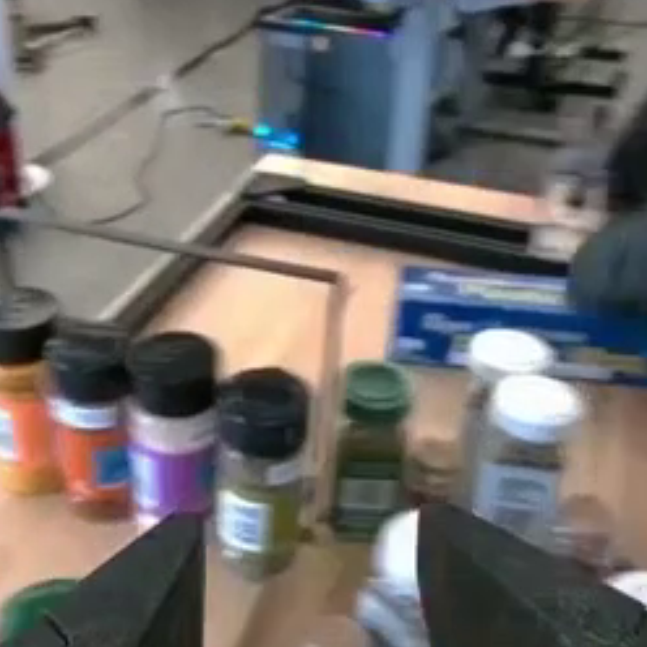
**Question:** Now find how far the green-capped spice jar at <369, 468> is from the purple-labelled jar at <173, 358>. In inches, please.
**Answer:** The estimated distance from the green-capped spice jar at <369, 468> to the purple-labelled jar at <173, 358> is 5.7 inches.

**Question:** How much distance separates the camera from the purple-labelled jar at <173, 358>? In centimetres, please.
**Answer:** Seen from the camera, the purple-labelled jar at <173, 358> lies at a depth of 39.6 centimetres.

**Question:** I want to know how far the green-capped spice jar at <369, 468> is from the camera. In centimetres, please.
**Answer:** The green-capped spice jar at <369, 468> appears at a camera distance of 47.6 centimetres.

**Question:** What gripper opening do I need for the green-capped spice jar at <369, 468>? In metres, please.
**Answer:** The estimated width of the green-capped spice jar at <369, 468> is 0.038 metres.

